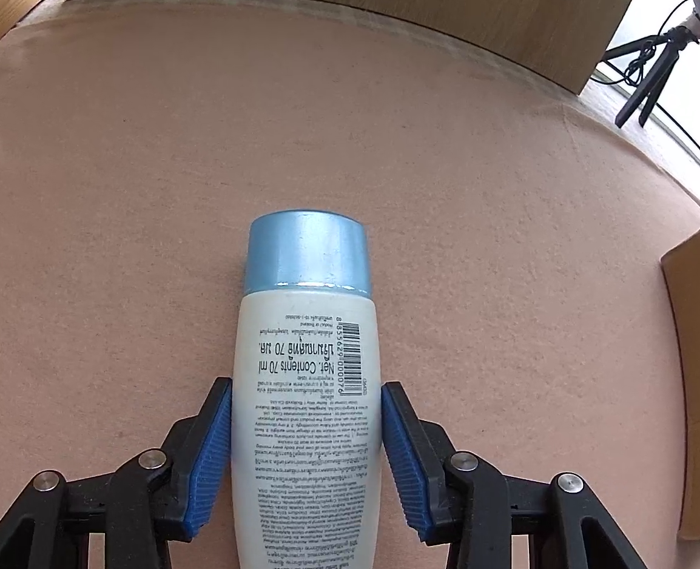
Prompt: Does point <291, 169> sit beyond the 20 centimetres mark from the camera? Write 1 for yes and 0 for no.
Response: 0

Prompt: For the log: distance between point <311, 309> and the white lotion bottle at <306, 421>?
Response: Somewhere around 3.2 centimetres.

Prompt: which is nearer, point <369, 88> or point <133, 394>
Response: It looks like point <133, 394> is nearer.

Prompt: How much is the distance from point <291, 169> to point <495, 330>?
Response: approx 12.0 centimetres

